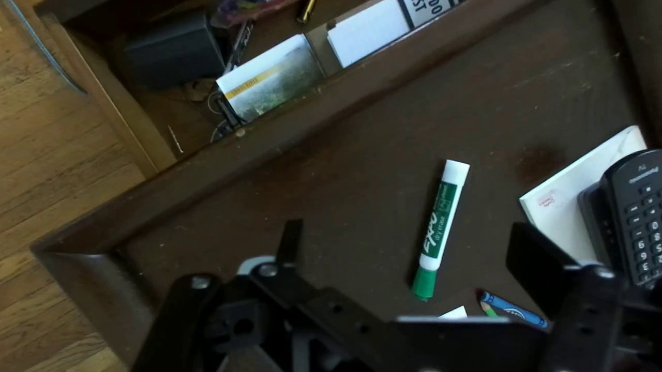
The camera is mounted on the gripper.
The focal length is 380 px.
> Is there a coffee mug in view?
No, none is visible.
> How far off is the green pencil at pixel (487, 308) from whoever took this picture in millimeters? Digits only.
350
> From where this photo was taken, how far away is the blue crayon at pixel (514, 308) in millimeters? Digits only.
350
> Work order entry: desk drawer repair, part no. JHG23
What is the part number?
JHG23
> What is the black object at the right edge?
It is a black device with a numbered keypad, like a cordless phone.
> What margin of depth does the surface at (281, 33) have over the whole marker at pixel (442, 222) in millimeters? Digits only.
67
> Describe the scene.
A dark wooden surface with a raised edge holds several small items, with an open compartment of assorted things beyond it. A wooden floor shows at the left, and black gripper parts reach in from the bottom.
